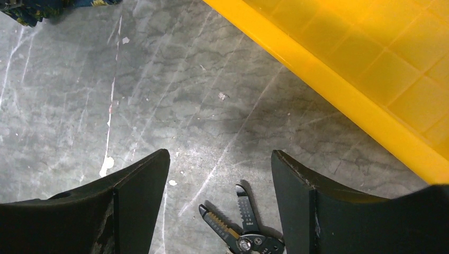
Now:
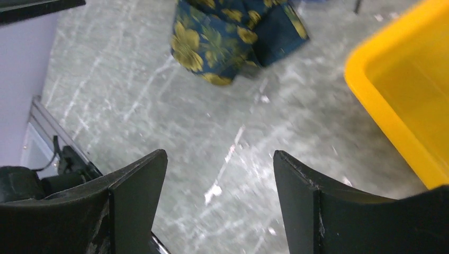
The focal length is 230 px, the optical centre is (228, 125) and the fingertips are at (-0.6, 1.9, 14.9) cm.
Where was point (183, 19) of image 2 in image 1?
out of view
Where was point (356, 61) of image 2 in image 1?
out of view
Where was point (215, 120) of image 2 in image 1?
[86, 84]
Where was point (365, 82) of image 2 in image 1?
out of view
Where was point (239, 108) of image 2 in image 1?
[104, 61]
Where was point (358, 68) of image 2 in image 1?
out of view
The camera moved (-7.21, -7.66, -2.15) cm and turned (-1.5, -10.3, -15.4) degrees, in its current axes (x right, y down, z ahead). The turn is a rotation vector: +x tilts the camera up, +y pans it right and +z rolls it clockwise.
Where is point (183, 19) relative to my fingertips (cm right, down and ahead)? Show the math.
Match in image 1: out of view, so can't triangulate
Depth ≈ 21.6 cm
Right of the camera ≈ -4.3 cm
Down from the camera ≈ -10.1 cm
From the fingertips = (right, down, depth) - fingertips = (-4.3, -10.1, 21.6) - (-0.6, 1.9, 14.9) = (-3.7, -12.0, 6.7) cm
Between the fingers? no
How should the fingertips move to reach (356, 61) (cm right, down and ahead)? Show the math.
Match in image 1: out of view, so can't triangulate
Depth ≈ 14.9 cm
Right of the camera = (x - centre x) * depth / focal length = (356 - 228) * 14.9 / 230 = 8.3 cm
Down from the camera = (y - centre y) * depth / focal length = (61 - 125) * 14.9 / 230 = -4.1 cm
From the fingertips = (right, down, depth) - fingertips = (8.3, -4.1, 14.9) - (-0.6, 1.9, 14.9) = (8.9, -6.0, 0.0) cm
Between the fingers? no
